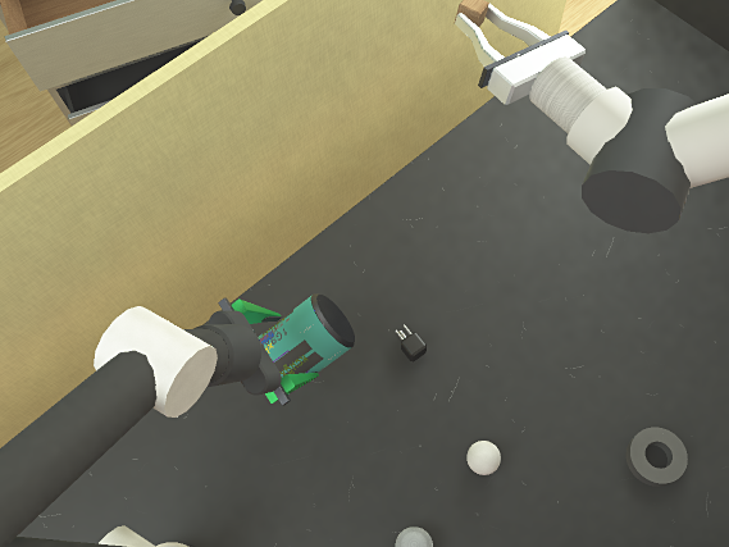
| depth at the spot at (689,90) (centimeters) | 111.8 |
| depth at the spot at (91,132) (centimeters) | 81.5 |
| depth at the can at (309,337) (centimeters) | 81.2 |
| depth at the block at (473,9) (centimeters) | 79.7 |
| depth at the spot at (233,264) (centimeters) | 121.2 |
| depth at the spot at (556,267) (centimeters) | 100.2 |
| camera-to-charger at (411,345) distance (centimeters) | 93.5 |
